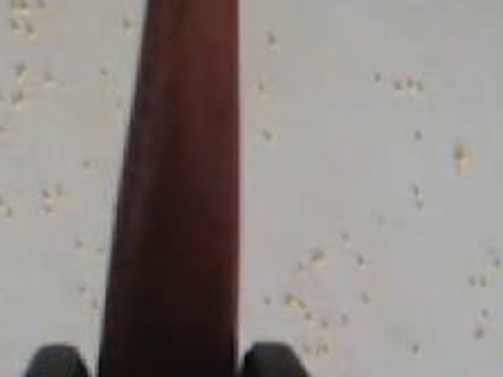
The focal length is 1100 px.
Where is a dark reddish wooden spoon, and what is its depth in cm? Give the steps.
Location: (169, 324)
Opposite edges: (131, 127), (238, 135)
Size in pixels = sqrt((238 - 131)**2 + (135 - 127)**2) = 107 px
Real size ~ 1.1 cm
Distance from the camera = focal length * real size / size in pixels = 1100 * 1.1 / 107 = 11.3 cm
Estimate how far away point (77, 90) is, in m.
0.284
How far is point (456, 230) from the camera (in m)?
0.311
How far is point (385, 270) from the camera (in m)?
0.310
